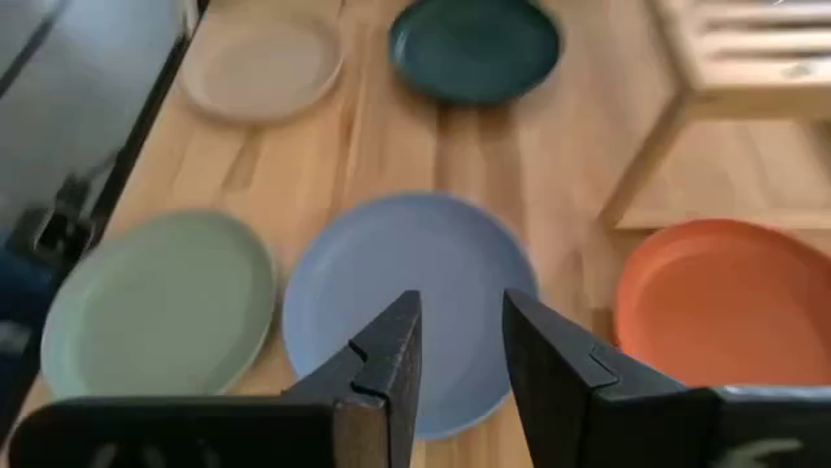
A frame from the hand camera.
From where the fingers are now, what move reaches the sage green plate near (x=162, y=311)? Give all three directions. I need it in centimeters. Answer: left 23.5 centimeters, down 13.2 centimeters, forward 21.6 centimeters
Need the left-right offset of the terracotta red plate near (x=722, y=313) wrt the fingertips. I need it in centimeters. Answer: right 22.9 centimeters
how much further forward from the jaw tips to the terracotta red plate near (x=722, y=313)
I need it in centimeters. Answer: approximately 19.5 centimeters
Find how much the terracotta red plate near (x=722, y=313) is above or below the end effector axis, per the wrist camera. I need it in centimeters. Answer: down 12.2 centimeters
